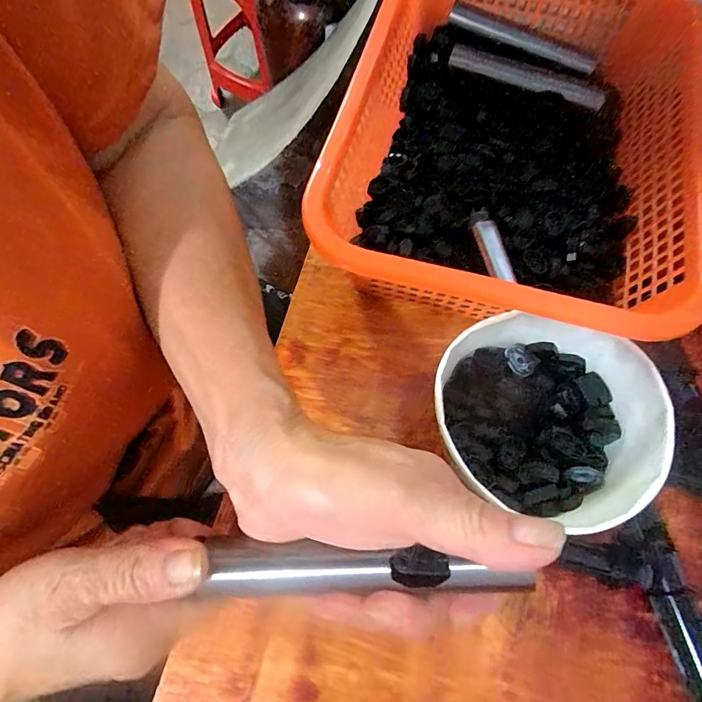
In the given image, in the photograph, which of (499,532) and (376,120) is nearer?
(499,532)

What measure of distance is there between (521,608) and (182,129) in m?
0.349

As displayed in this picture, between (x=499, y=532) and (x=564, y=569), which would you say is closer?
(x=499, y=532)

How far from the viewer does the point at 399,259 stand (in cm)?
25.3

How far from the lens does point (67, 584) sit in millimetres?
173

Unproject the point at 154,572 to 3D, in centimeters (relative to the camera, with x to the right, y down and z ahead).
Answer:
(-8.0, 9.0, 17.6)

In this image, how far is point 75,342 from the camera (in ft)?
0.618

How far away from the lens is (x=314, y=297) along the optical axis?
34.7 cm

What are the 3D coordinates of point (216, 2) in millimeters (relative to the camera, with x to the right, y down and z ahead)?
(-395, -1018, 1261)

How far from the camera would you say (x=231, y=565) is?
189mm

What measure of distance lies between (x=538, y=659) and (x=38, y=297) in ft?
1.069

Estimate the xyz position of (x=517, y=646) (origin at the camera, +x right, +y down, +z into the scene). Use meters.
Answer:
(0.100, 0.178, 0.259)

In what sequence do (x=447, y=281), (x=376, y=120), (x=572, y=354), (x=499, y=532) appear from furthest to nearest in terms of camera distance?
(x=376, y=120), (x=572, y=354), (x=447, y=281), (x=499, y=532)

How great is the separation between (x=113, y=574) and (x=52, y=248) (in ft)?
0.449

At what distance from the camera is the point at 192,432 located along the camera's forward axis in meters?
0.327

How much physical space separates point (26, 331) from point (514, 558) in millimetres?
203

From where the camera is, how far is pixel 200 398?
0.205m

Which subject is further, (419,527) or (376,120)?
(376,120)

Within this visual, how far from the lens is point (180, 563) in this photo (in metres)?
0.176

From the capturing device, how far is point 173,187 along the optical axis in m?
0.232

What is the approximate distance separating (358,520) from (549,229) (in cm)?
28.3

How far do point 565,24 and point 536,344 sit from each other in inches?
12.20

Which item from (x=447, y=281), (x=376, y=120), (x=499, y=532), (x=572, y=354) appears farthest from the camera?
(x=376, y=120)
